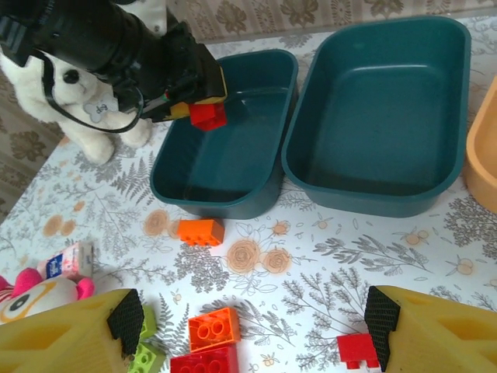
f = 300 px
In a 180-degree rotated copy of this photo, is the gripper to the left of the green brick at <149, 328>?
yes
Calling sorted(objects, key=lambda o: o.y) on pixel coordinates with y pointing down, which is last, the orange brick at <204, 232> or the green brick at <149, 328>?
the green brick
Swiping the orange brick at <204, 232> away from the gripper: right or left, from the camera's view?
left
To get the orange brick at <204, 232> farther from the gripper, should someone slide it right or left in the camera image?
left
